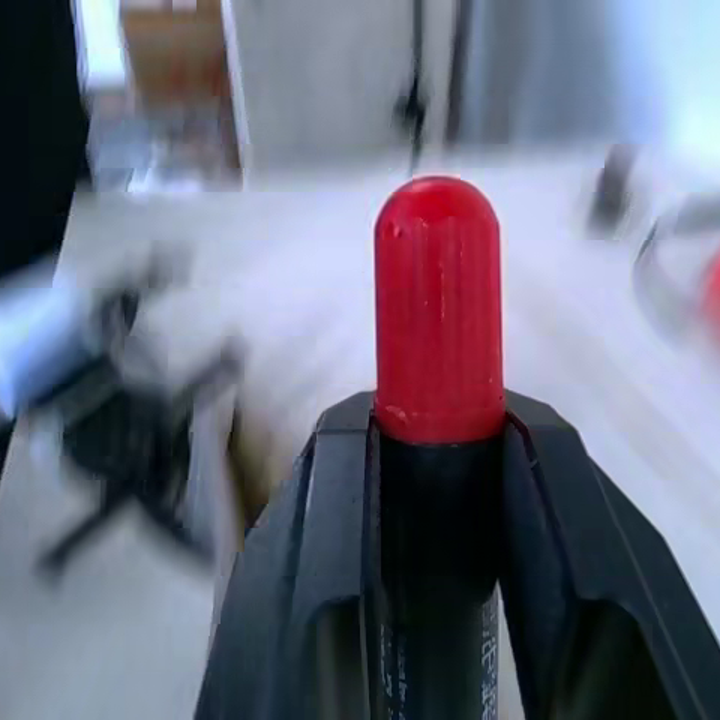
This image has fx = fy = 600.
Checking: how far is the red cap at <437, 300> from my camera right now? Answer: Depth: 8cm.
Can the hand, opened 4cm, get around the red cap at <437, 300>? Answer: Yes.
